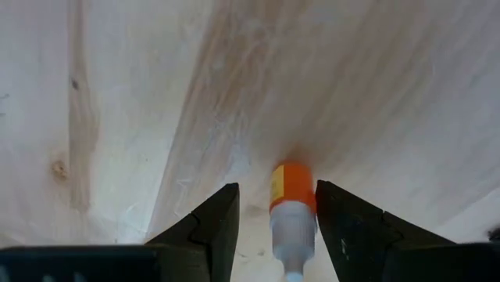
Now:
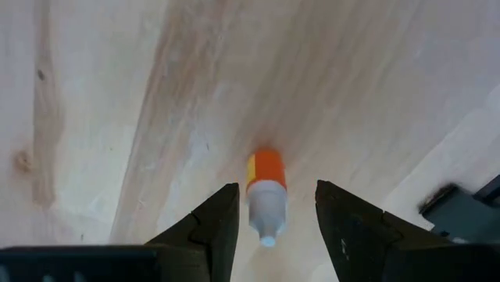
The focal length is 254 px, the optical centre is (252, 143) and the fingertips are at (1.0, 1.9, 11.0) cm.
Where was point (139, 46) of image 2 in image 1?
[178, 52]
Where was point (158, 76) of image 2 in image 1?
[199, 85]
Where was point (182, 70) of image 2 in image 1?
[227, 77]
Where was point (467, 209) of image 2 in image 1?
out of view
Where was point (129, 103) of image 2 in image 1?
[166, 113]
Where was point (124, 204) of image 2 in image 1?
[158, 214]
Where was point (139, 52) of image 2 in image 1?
[178, 58]
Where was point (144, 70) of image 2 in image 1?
[184, 79]
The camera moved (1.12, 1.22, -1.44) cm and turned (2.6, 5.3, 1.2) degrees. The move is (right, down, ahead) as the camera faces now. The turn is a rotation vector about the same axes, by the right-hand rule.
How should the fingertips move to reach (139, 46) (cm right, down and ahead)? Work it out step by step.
In image 1: (178, 52)
Lens distortion: small
With the camera's turn undone = (178, 52) rotated by (-2.6, -5.3, -1.2) degrees = (151, 64)
Disparity in y = 64 - 46 = 18 px
Pixels from centre = 64 - 143 = -79 px
Depth = (focal length · move down - pixels from centre · move ahead) / disparity = (254 · 1.22 - (-79) · (-1.44)) / 18 = (309.88 - 113.76) / 18 = 196.12 / 18 = 10.9 cm
Right of the camera = (x - centre x) · depth / focal length = (139 - 252) · 10.9 / 254 = -4.8 cm
Down from the camera = (y - centre y) · depth / focal length = (46 - 143) · 10.9 / 254 = -4.2 cm
From the fingertips = (right, down, depth) - fingertips = (-4.8, -4.2, 10.9) - (1.0, 1.9, 11.0) = (-5.8, -6.1, -0.1) cm
Between the fingers? no
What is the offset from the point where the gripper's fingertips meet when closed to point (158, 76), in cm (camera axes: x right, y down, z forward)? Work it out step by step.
In image 1: (199, 85)
Lens distortion: small
With the camera's turn undone = (199, 85) rotated by (-2.6, -5.3, -1.2) degrees = (173, 97)
Disparity in y = 97 - 76 = 21 px
Pixels from centre = 97 - 143 = -46 px
Depth = (focal length · move down - pixels from centre · move ahead) / disparity = (254 · 1.22 - (-46) · (-1.44)) / 21 = (309.88 - 66.24) / 21 = 243.64 / 21 = 11.6 cm
Right of the camera = (x - centre x) · depth / focal length = (158 - 252) · 11.6 / 254 = -4.3 cm
Down from the camera = (y - centre y) · depth / focal length = (76 - 143) · 11.6 / 254 = -3.1 cm
From the fingertips = (right, down, depth) - fingertips = (-4.3, -3.1, 11.6) - (1.0, 1.9, 11.0) = (-5.3, -5.0, 0.6) cm
Between the fingers? no
